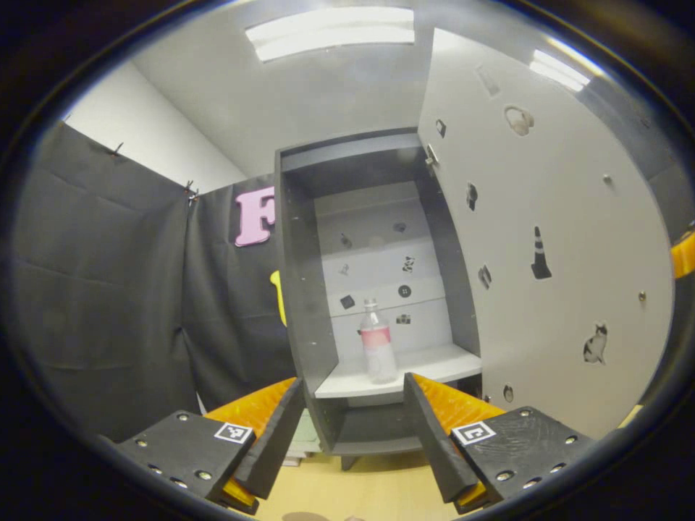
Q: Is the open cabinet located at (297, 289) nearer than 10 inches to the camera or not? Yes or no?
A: No.
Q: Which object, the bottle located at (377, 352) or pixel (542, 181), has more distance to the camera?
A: The bottle located at (377, 352).
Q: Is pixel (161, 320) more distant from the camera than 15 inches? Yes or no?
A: Yes.
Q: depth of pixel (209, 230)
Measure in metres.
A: 1.025 metres.
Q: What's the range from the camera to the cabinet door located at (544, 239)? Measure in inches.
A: 7.0 inches.
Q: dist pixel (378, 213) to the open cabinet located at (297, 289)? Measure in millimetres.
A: 430 millimetres.
